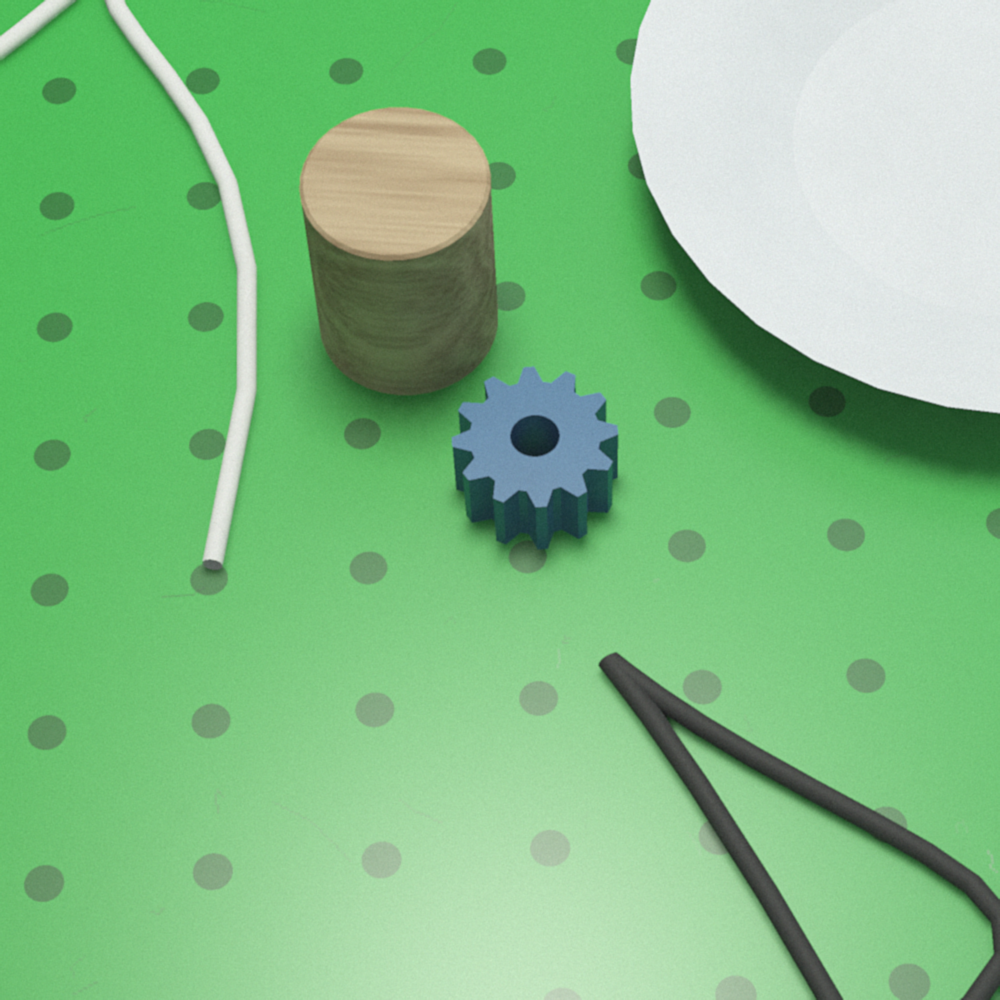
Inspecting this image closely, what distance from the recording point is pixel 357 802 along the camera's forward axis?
599 millimetres

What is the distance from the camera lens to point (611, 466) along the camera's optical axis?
0.619m

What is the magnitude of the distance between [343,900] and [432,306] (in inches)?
4.91

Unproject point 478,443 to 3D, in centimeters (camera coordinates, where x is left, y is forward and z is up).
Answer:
(0.4, 62.1, 1.2)

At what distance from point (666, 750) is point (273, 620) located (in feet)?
0.285

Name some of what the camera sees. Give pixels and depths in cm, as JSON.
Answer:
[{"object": "cylinder", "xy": [401, 249], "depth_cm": 60.6}]

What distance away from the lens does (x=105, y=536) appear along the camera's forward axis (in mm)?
633

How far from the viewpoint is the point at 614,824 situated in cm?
59.4

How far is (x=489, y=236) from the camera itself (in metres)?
0.623

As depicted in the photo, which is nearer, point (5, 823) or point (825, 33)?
point (5, 823)

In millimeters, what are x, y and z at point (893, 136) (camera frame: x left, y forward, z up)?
(-89, 676, 82)

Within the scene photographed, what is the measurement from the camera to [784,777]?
0.594 m

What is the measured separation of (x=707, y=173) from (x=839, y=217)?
0.032 metres

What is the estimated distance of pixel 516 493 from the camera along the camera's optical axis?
0.616 metres

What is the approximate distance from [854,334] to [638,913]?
135 mm

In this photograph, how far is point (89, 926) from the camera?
587 mm

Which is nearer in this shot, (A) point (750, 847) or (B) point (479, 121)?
(A) point (750, 847)

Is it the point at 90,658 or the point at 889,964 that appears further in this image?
the point at 90,658
